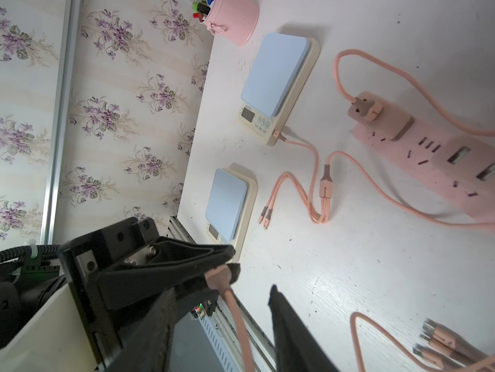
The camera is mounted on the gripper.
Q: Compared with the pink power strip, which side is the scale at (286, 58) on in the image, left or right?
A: left
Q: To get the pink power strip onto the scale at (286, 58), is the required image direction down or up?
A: up
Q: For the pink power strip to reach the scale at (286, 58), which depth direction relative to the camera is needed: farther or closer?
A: farther
